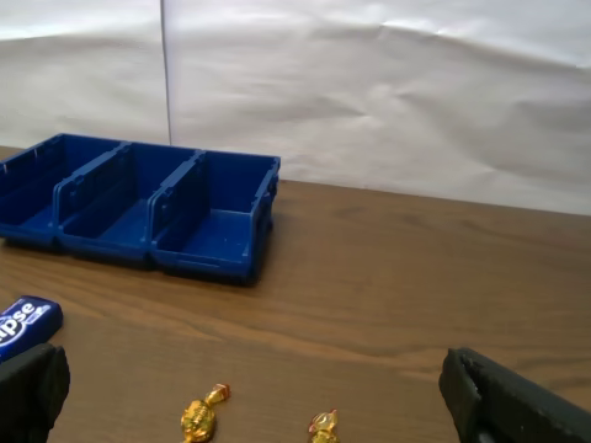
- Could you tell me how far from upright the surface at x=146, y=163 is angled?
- Roughly 6°.
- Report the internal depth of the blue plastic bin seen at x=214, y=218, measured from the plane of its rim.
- Roughly 8 cm.
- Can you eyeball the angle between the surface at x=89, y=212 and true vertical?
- Roughly 6°.
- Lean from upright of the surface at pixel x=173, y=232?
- Roughly 7°.
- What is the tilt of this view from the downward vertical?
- Roughly 61°.
